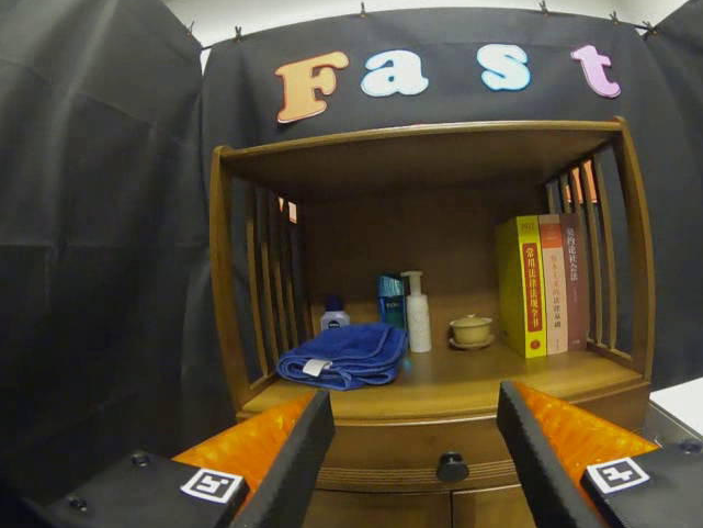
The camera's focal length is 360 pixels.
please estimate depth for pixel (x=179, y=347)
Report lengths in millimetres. 918 millimetres, roughly.
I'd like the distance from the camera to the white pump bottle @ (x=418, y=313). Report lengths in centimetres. Maybe 71.6 centimetres.
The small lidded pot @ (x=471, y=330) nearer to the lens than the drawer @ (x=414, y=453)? Nope.
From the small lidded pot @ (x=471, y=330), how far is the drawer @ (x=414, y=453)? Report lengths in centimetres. My estimate is 33.4 centimetres.
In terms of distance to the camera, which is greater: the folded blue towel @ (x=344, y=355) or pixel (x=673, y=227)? Pixel (x=673, y=227) is the farther one.
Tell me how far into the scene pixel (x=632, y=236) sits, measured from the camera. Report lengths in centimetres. Somewhere near 37.4 centimetres.
